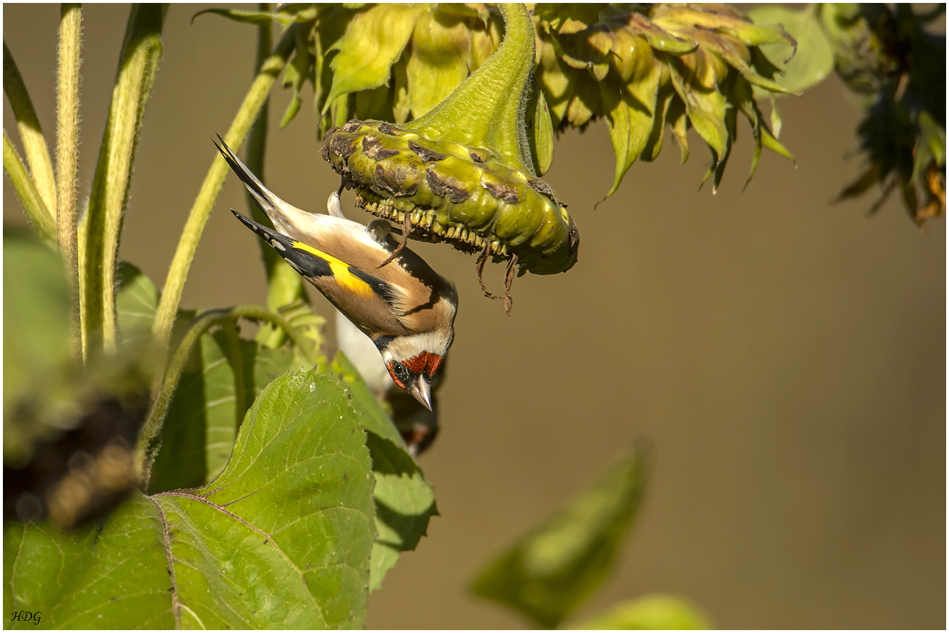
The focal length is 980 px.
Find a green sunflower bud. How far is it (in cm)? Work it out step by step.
Position in the image: (454, 194)
Edges: (324, 139), (577, 246)
Apparent size = sqrt((577 - 324)^2 + (246 - 139)^2) = 275 px
Physical size: about 9.2 cm
Depth = focal length * physical size / apparent size = 980 * 9.2 / 275 = 32.8 cm
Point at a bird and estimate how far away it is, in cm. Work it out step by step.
Position in the image: (364, 280)
Edges: (212, 139), (445, 354)
Apparent size = sqrt((445 - 212)^2 + (354 - 139)^2) = 317 px
Physical size: about 12.5 cm
Depth = focal length * physical size / apparent size = 980 * 12.5 / 317 = 38.6 cm
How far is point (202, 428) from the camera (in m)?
0.431
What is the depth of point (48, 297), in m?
0.272
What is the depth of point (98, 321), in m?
0.367
